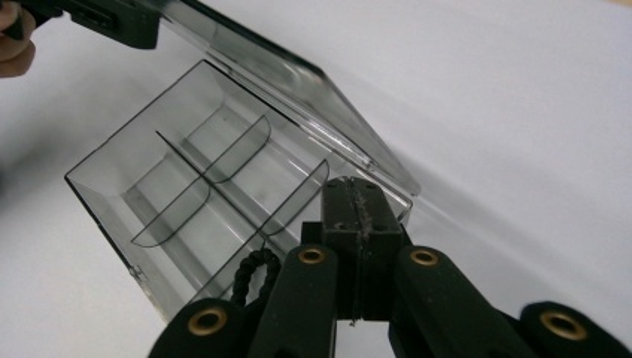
What's the distance between the spot at pixel (112, 169) and the spot at pixel (370, 224) in inches? Digits only. Answer: 8.6
What's the distance between the spot at pixel (230, 140) and the spot at pixel (407, 45) in inches? Digits only. Answer: 6.4
What's the distance between the spot at pixel (291, 324) and the spot at pixel (561, 155) in inches? Digits only. Answer: 8.6
Give me the range from the camera to the spot at pixel (112, 169). Report lengths in inches. Digits only. Answer: 9.0
the depth at the spot at pixel (370, 224) in inches? Digits only. Answer: 3.1
